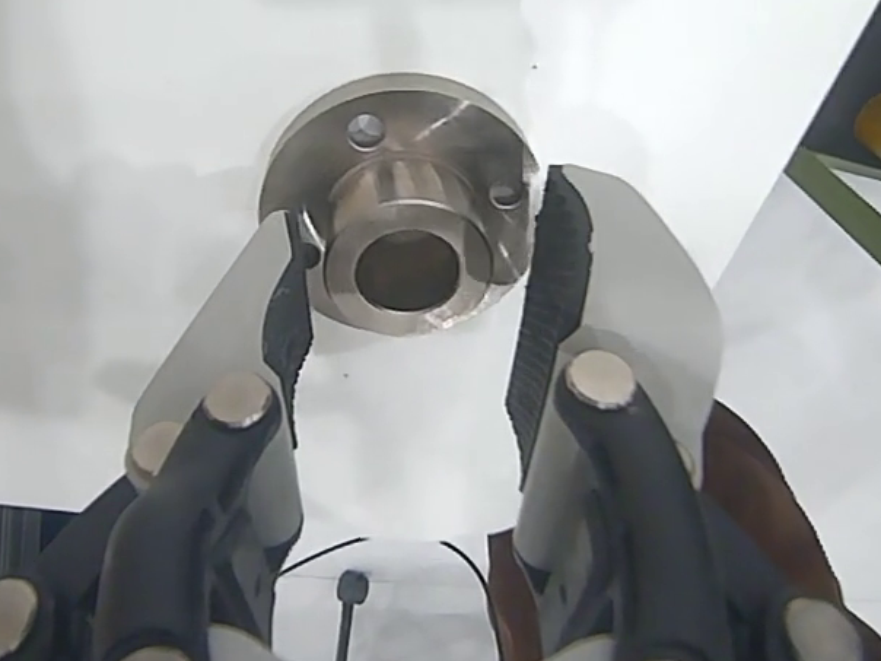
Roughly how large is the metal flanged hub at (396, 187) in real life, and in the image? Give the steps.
Physical size ≈ 4.6 cm
Opposite edges: (339, 89), (471, 313)
Size in pixels = sqrt((471 - 339)^2 + (313 - 89)^2) = 260 px
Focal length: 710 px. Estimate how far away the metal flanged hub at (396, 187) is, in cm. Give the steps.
Distance = focal length * physical size / size in pixels = 710 * 4.6 / 260 = 12.6 cm
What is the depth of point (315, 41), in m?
0.123
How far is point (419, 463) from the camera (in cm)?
18.7
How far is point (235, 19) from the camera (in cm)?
12.0
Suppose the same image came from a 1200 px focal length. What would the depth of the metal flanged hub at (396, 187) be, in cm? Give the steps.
Distance = focal length * physical size / size in pixels = 1200 * 4.6 / 260 = 21.2 cm
